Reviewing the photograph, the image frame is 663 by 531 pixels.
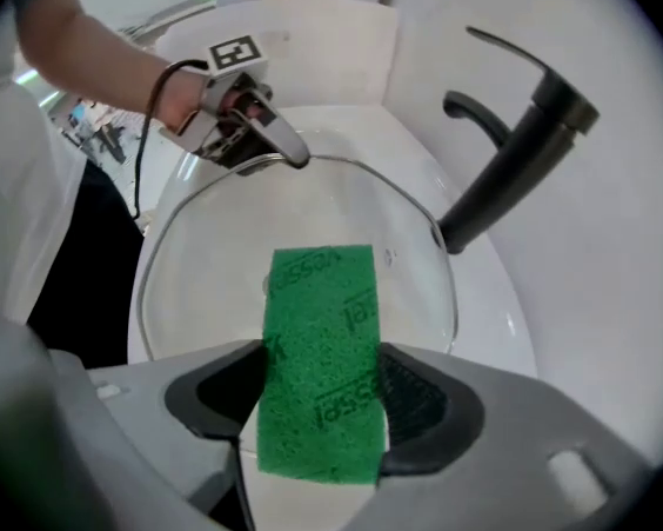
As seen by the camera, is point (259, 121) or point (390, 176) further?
point (390, 176)

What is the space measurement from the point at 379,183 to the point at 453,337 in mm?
205

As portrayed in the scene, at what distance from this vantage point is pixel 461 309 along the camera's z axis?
6.21 inches

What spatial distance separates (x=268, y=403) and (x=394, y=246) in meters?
0.177

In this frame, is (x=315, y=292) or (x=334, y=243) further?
(x=334, y=243)

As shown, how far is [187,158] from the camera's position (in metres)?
0.203

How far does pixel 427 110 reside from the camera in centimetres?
23.2

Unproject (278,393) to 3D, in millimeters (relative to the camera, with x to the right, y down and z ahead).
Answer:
(-28, 70, 83)

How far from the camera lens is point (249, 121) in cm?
14.0

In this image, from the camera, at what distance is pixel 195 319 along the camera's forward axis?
143 mm

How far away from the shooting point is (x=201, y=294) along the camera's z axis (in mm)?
152

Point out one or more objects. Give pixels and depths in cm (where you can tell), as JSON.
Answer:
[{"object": "lid", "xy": [214, 270], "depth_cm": 16.3}, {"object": "black lever tap", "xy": [515, 146]}]

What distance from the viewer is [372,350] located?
91mm

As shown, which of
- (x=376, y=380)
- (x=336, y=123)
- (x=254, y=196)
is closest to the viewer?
(x=376, y=380)

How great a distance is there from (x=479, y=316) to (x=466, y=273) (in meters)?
0.046

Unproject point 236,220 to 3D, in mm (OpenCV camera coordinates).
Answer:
(-110, -51, 186)

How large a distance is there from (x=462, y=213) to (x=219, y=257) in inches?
9.69

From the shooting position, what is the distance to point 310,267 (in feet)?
0.341
